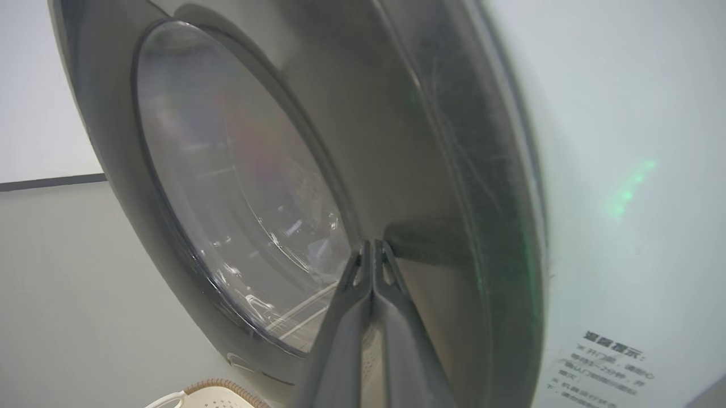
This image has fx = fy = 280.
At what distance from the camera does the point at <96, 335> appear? ~0.586 m
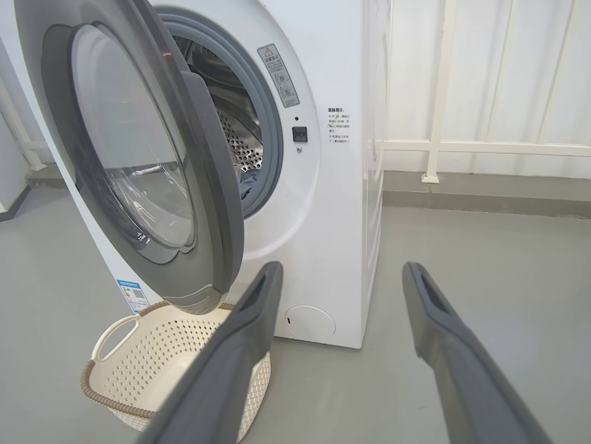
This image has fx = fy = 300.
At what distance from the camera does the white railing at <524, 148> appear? ~0.946 m
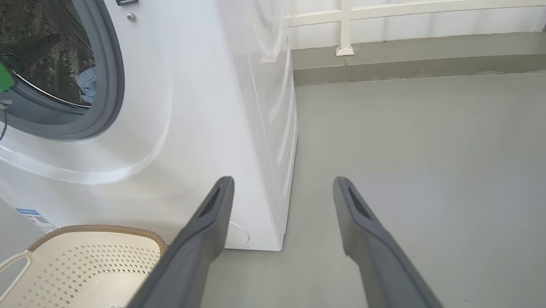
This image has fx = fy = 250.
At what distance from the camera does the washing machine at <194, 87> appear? ~0.243 m
